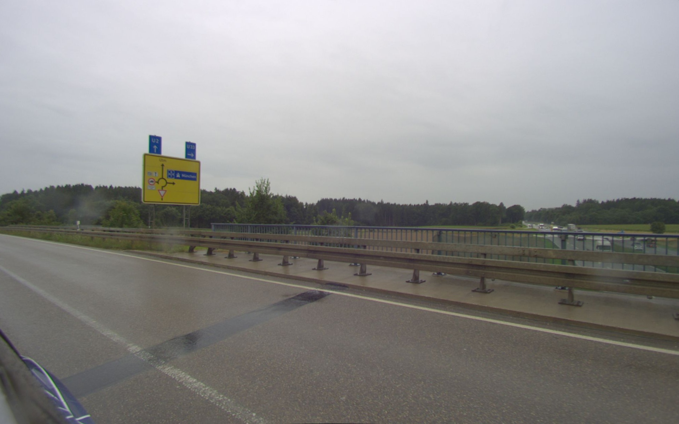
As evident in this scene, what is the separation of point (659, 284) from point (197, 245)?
1183cm

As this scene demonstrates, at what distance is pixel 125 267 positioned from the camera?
1095cm

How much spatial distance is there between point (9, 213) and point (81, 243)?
55.8m

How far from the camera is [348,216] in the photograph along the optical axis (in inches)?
714

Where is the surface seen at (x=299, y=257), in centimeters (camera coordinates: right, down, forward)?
(-88, 114, 886)

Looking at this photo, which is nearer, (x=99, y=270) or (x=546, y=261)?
(x=546, y=261)

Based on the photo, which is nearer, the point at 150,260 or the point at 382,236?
the point at 382,236

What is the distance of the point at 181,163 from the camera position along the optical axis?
18781 mm

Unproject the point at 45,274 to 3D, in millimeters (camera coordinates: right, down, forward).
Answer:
(-7887, 1692, 9650)

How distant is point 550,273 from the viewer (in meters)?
5.40

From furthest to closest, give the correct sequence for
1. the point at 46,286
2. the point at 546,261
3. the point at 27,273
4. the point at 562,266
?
the point at 27,273, the point at 46,286, the point at 546,261, the point at 562,266

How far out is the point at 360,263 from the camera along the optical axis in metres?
7.65

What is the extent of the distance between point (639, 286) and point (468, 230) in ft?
9.85

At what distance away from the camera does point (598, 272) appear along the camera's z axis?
504cm

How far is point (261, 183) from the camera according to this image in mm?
24577

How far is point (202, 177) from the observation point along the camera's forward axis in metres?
19.2

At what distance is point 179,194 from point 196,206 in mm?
1177

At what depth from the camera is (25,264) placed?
12154 millimetres

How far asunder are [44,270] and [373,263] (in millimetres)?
9847

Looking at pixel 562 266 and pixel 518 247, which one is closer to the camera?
pixel 562 266

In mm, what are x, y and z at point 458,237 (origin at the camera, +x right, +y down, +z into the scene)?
(2642, 546, 7491)

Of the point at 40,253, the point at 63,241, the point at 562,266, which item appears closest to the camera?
the point at 562,266

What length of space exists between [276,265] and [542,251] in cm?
652
